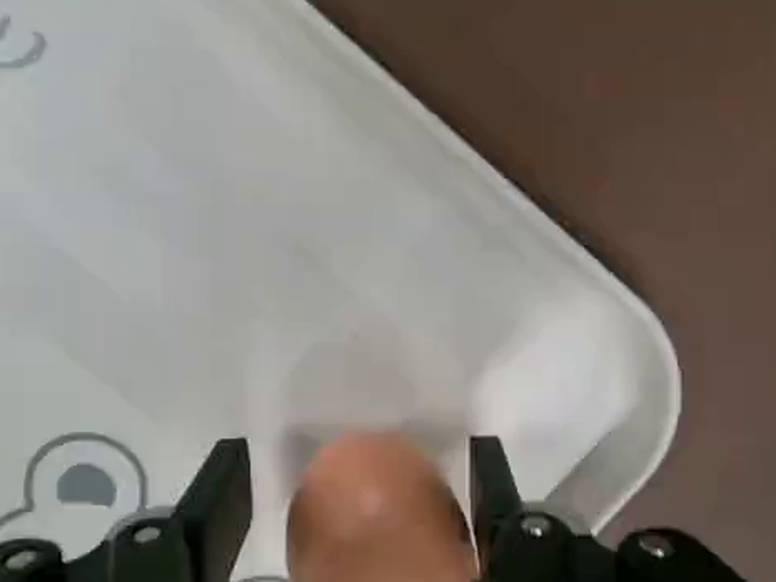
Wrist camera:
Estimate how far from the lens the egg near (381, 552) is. About 5.2 inches.
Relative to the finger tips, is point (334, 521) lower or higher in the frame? In the frame, point (334, 521) appears lower than the finger tips.
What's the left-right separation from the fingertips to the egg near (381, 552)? Close to 0.2 inches right.
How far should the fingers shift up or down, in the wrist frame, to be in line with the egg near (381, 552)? Just 0.3 inches down.
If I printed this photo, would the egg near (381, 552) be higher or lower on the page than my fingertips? The egg near (381, 552) is lower in the photo.
